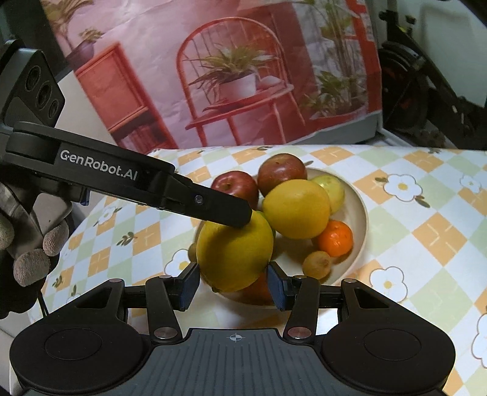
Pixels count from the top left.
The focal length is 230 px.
Suppose the fingers open to 13 centimeters. Is the lemon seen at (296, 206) too wide to slip between them? Write 1 for yes and 0 for no. 0
Relative to the bowl seen at (289, 253), how far left/right, up/down and forward/back is the orange fruit seen at (335, 241), using the camera's directions? Use centimeters. Count left and down and forward as positive. -3.4, -1.7, -3.9
